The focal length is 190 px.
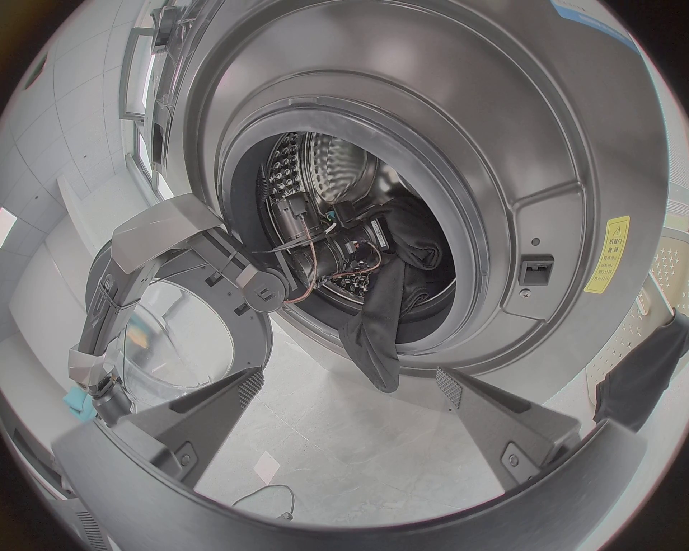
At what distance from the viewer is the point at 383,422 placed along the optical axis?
1.361 ft

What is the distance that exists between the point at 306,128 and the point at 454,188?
9.3cm

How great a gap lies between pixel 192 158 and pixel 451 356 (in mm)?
411

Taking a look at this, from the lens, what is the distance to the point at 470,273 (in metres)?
0.112

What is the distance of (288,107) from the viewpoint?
8.9 cm

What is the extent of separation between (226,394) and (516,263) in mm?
172

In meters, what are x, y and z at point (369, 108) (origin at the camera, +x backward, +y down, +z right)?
(-0.075, -0.086, 0.012)

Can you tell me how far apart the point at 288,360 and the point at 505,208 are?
832 mm

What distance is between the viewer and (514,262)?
0.307 ft

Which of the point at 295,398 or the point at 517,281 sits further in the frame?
the point at 295,398

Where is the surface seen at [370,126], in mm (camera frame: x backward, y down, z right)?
(-81, -78, 13)

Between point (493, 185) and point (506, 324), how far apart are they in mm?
121

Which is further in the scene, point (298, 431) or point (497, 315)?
point (298, 431)

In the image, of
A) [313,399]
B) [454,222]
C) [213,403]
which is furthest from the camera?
[313,399]

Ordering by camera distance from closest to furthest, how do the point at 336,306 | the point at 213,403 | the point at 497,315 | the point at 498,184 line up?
the point at 213,403 → the point at 498,184 → the point at 497,315 → the point at 336,306

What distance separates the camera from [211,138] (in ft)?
0.461

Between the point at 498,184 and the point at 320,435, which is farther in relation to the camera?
the point at 320,435

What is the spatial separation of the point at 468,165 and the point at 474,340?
0.541ft

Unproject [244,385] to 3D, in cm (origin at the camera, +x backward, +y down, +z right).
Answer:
(-7.5, 5.3, -4.8)

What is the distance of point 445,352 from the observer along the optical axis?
0.673ft

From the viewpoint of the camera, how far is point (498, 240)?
91mm

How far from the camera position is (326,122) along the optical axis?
0.289 feet

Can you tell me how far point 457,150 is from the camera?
74mm
